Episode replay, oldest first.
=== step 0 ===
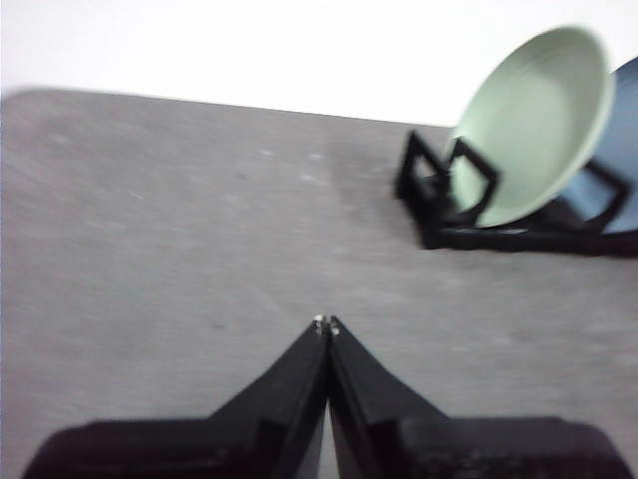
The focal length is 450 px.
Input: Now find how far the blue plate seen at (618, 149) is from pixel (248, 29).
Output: 0.521m.
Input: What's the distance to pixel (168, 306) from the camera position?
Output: 0.309m.
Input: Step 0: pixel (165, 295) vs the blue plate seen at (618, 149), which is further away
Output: The blue plate seen at (618, 149).
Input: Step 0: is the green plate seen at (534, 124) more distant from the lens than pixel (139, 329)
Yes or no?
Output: Yes.
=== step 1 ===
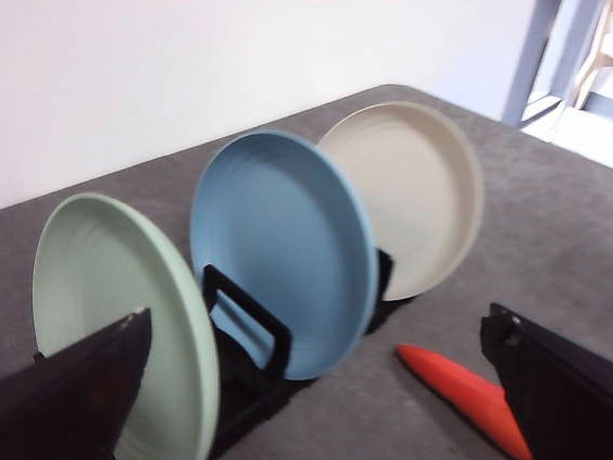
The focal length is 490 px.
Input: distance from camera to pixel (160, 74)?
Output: 0.668m.
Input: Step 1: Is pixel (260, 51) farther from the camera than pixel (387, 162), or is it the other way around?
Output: Pixel (260, 51).
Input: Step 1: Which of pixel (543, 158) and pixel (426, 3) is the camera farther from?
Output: Pixel (426, 3).
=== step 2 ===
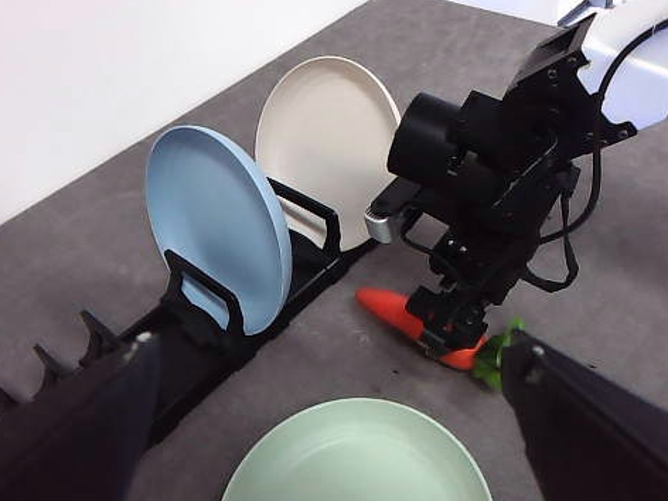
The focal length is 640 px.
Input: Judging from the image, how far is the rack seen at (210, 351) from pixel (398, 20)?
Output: 0.701m.
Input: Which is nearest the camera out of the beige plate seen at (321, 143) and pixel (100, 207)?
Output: The beige plate seen at (321, 143).
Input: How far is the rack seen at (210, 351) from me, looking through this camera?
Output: 0.611m.
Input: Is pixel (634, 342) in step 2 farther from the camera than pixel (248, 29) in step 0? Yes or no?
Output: No.
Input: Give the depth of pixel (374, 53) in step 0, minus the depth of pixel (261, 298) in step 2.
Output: 0.152m.
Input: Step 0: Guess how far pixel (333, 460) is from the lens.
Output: 0.238m.
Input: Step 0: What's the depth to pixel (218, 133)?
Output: 0.610m.
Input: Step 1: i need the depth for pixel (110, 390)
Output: 0.109m.
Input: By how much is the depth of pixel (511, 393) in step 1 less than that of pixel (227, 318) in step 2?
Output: 0.486m.
